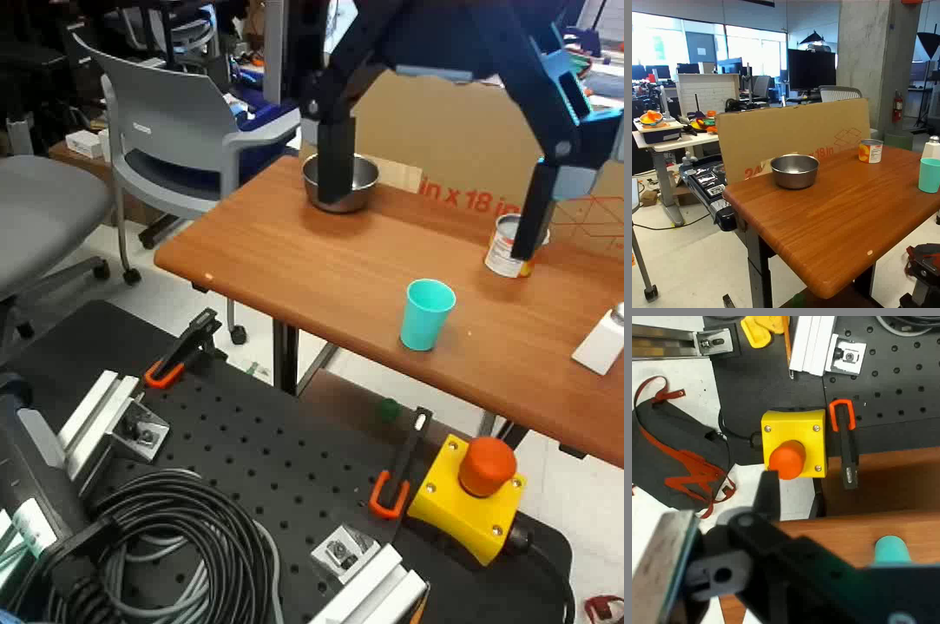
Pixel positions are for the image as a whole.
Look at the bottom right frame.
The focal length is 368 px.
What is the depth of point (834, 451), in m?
0.477
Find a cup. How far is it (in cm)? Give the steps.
Position in the image: (891, 552)
Edge pixels: (874, 551), (908, 550)
Apparent size = √((908 - 874)² + (551 - 550)²) = 34 px
True size ≈ 3.9 cm
Distance = focal length × true size / apparent size = 368 × 3.9 / 34 = 42.2 cm
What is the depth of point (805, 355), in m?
0.408
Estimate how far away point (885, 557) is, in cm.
41.6
